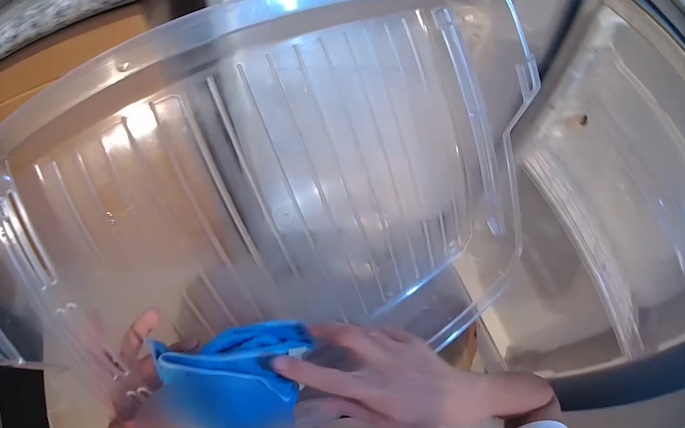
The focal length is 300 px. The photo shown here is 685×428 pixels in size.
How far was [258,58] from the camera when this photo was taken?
37.42 inches

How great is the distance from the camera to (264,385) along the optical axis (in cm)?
21.3

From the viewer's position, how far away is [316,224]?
52.94 inches

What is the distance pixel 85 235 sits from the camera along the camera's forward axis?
0.531 feet

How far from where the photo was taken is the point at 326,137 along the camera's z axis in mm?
1036

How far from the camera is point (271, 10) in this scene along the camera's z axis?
0.153 meters

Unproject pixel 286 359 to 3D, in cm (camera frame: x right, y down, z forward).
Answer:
(-3.7, 10.5, 19.5)

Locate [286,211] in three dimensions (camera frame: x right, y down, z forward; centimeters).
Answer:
(-25.9, -1.1, 138.7)

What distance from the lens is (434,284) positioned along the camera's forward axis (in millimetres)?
332

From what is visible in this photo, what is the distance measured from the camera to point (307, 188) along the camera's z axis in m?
1.245

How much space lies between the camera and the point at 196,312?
18.89 inches
